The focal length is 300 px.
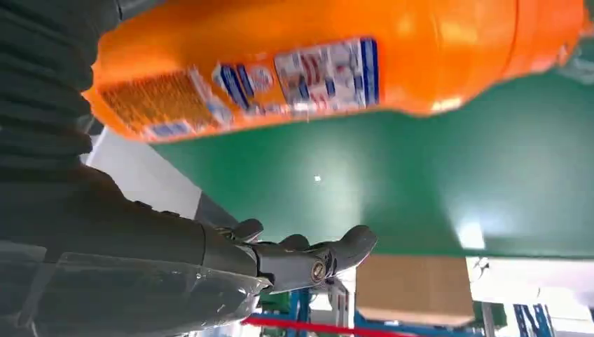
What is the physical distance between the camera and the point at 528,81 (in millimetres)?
237

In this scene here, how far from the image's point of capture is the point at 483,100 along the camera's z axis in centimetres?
25.9

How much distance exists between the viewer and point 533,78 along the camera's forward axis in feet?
0.77

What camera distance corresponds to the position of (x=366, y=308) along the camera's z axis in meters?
0.59

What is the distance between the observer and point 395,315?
578 millimetres

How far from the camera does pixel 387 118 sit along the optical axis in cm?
29.4

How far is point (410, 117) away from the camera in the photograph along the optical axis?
288mm

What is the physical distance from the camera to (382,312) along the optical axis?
0.58 meters
